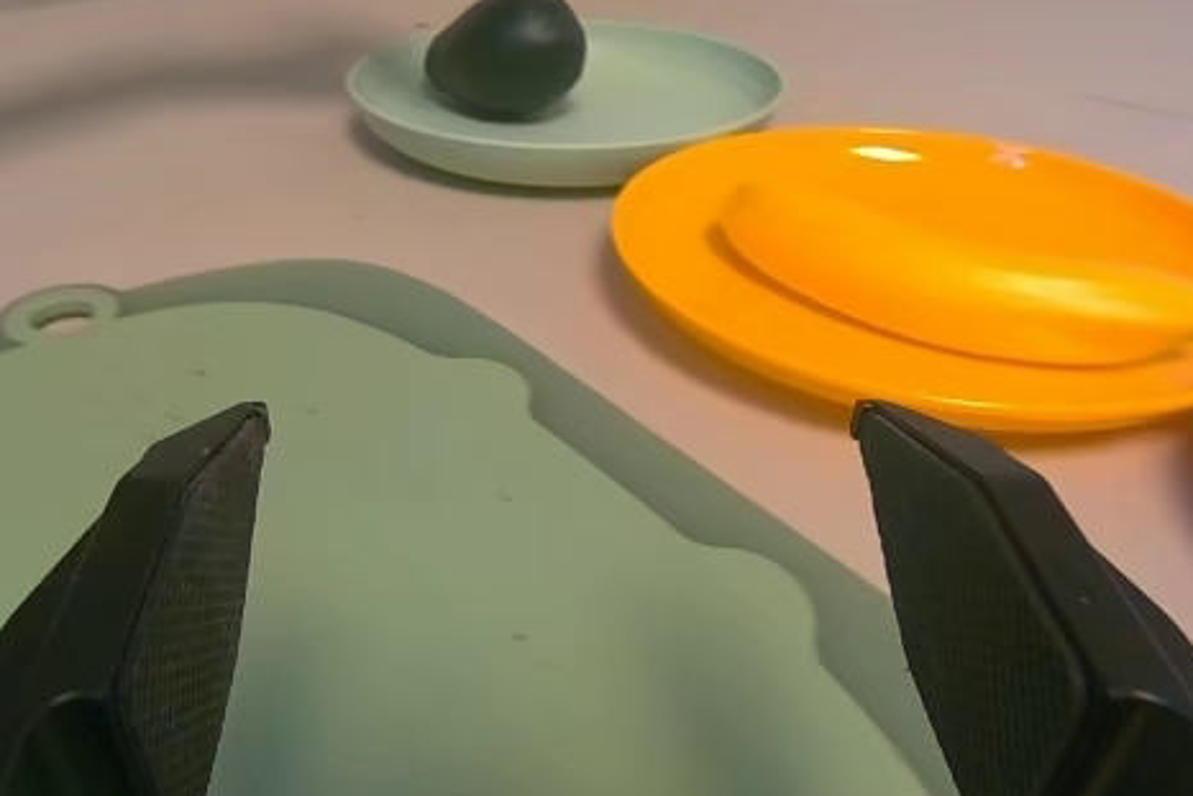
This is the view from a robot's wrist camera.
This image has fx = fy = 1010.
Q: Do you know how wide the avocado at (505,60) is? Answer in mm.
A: 59 mm.
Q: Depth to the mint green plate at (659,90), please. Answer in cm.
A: 45.3 cm.
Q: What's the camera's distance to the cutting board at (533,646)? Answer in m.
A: 0.193 m.
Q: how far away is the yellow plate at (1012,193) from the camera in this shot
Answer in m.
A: 0.348 m.
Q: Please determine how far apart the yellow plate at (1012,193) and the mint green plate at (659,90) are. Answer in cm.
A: 16.2 cm.
